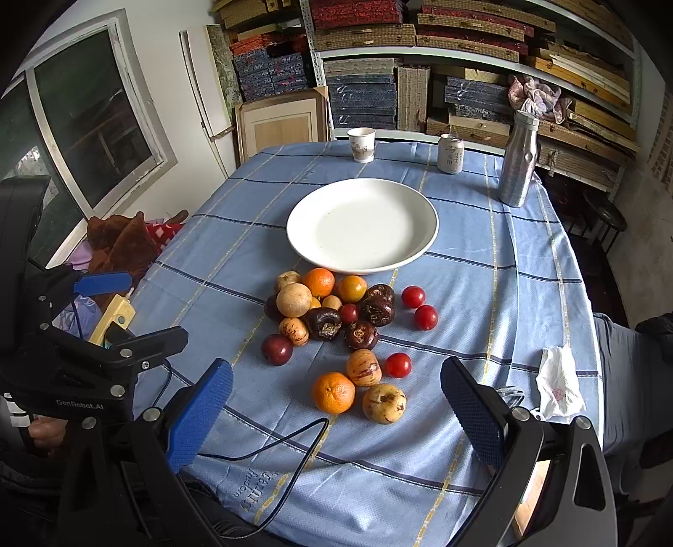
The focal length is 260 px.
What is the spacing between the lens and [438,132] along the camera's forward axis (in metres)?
1.172

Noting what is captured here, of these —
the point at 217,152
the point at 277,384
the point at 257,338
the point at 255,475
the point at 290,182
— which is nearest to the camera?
the point at 255,475

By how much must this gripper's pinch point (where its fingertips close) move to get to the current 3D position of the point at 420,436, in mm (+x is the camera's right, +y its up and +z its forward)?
(88, -125, 108)

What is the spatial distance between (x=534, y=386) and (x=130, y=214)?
62.31 inches

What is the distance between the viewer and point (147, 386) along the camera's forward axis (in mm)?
309

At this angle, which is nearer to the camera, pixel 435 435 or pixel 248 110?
pixel 435 435

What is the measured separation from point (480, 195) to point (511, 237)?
15.2 centimetres

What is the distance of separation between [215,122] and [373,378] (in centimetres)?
175.7

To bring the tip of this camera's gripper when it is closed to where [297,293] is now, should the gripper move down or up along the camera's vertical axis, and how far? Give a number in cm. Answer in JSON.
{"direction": "up", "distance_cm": 2.8}

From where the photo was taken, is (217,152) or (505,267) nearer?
(505,267)

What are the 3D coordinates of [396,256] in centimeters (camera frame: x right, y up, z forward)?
(9.0, 4.7, 39.3)

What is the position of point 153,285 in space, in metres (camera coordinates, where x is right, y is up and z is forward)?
(-0.389, 0.003, 0.445)

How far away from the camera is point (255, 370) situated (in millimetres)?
320

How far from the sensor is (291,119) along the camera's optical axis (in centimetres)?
128.4

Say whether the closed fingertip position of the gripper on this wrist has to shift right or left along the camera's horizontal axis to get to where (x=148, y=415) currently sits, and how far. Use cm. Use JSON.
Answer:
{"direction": "left", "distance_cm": 6.7}

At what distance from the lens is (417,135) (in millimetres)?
1245

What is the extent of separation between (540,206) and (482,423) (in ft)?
1.930

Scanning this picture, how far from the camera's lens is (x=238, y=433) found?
0.264 meters

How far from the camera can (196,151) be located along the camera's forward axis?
1.258 m

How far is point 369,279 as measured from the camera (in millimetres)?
387

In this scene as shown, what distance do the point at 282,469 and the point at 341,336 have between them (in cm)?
18.5

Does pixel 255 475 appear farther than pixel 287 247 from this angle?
No

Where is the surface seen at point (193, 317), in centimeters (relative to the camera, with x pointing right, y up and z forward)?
(-24.4, -5.2, 38.7)

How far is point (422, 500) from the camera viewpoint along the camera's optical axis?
190 mm

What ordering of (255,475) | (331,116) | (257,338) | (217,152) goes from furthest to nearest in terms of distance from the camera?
(217,152) → (331,116) → (257,338) → (255,475)

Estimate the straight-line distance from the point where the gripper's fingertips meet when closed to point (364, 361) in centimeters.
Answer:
14.3

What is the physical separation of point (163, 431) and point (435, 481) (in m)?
0.264
